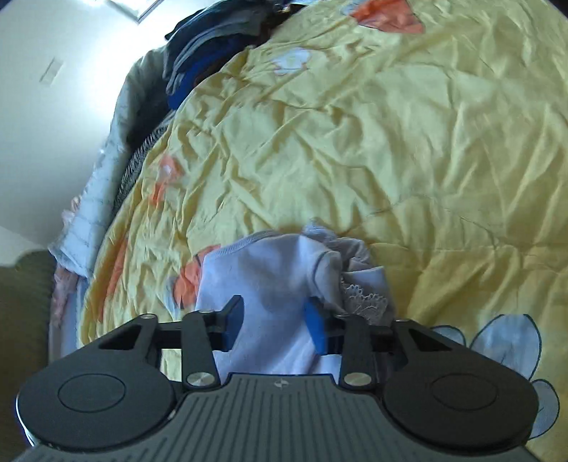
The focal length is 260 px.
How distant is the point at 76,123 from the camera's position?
124.9 centimetres

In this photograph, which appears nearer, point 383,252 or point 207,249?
point 383,252

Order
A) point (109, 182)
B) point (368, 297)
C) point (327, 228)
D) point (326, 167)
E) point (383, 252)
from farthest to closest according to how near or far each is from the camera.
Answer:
point (109, 182)
point (326, 167)
point (327, 228)
point (383, 252)
point (368, 297)

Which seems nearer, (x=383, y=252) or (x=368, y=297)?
(x=368, y=297)

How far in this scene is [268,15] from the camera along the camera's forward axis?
394mm

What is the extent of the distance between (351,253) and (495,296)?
8.4 cm

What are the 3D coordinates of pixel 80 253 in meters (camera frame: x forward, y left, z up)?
(0.647, 0.630, -0.064)

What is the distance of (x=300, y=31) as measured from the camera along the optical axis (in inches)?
12.86

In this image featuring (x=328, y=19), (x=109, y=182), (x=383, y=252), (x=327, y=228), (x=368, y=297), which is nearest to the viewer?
(x=368, y=297)

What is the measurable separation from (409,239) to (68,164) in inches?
78.84

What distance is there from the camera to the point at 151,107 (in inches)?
24.49

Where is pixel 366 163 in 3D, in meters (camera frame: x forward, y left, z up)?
(0.176, -0.057, 0.047)

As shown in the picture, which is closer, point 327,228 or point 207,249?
point 327,228

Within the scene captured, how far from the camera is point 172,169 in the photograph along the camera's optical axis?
1.145ft

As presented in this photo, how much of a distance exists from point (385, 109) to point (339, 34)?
164 millimetres

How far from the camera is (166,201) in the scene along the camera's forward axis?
34.2 centimetres

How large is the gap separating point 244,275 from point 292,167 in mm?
105

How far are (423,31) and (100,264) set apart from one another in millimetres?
623

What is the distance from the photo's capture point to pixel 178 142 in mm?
349

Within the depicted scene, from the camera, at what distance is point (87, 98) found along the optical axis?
122.0 centimetres

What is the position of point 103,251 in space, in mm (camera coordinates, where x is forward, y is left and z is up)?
(449, 365, -40)

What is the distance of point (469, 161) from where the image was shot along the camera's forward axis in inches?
5.13

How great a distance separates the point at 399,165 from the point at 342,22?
262mm
